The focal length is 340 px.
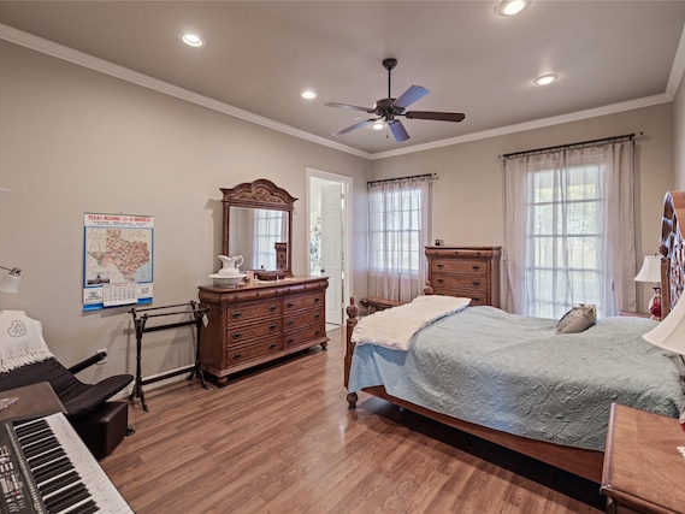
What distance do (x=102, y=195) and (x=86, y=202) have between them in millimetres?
144

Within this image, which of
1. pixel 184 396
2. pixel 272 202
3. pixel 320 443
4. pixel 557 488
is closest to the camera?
pixel 557 488

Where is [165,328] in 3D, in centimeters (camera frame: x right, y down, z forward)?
(-174, 70, 329)

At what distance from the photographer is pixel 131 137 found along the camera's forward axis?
10.2 ft

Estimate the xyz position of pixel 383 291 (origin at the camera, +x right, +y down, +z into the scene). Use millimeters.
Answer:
(690, 590, 5744)

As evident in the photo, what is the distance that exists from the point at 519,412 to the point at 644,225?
305cm

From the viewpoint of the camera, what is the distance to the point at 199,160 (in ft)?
11.8

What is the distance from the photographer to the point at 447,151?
5.08 metres

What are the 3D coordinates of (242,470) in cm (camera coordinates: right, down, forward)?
(-63, 134, 212)

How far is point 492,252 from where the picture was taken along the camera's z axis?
429cm

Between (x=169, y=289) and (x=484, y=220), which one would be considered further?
(x=484, y=220)

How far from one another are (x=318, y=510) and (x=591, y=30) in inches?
143

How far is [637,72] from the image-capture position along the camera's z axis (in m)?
3.07

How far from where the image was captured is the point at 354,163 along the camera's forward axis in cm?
569

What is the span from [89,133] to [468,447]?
154 inches

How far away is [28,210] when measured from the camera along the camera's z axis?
101 inches

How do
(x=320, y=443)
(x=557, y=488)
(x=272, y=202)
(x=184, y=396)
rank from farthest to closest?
(x=272, y=202)
(x=184, y=396)
(x=320, y=443)
(x=557, y=488)

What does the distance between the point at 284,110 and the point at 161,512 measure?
12.4 feet

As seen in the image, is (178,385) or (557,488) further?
(178,385)

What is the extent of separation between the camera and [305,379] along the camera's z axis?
351 centimetres

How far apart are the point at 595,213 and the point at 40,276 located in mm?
5438

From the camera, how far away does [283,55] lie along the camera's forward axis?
2790 mm

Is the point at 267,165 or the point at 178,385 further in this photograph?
the point at 267,165
